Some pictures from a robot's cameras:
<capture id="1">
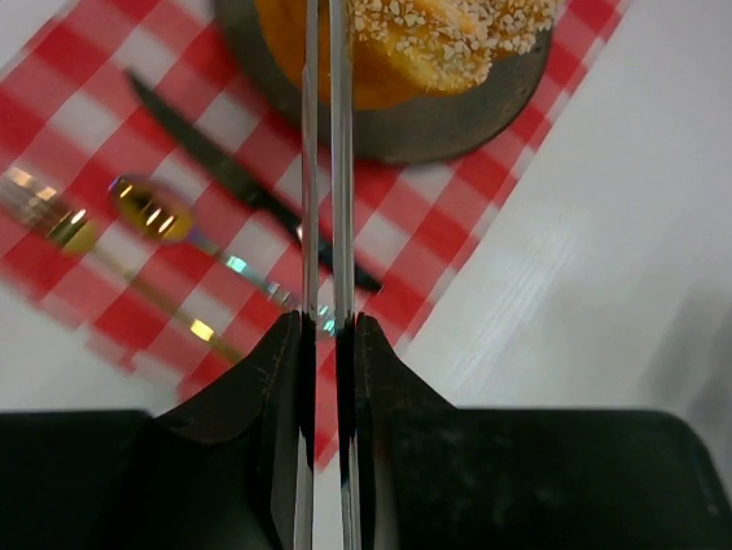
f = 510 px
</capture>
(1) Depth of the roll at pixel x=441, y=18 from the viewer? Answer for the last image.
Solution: 17.5 centimeters.
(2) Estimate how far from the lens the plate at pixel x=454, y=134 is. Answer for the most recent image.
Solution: 35.1 centimeters.
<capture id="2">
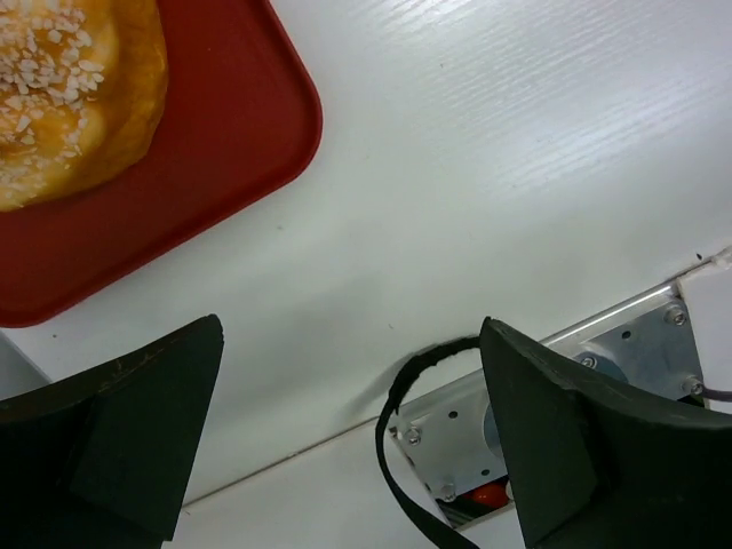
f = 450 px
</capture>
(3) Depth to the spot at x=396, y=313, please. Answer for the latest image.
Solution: 27.0 centimeters.
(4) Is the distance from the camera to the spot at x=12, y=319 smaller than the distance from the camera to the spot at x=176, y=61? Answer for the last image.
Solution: No.
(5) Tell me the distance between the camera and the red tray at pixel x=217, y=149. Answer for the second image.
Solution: 22.1 centimeters.
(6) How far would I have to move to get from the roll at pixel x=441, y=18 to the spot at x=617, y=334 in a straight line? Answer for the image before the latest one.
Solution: 31.7 centimeters.
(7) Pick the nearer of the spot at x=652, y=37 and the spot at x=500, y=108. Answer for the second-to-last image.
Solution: The spot at x=500, y=108.
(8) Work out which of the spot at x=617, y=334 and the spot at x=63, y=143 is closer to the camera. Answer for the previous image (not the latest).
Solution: The spot at x=63, y=143.
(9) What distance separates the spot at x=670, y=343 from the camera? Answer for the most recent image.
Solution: 26.8 centimeters.
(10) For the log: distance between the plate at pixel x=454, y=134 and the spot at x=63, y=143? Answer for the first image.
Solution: 25.0 centimeters.
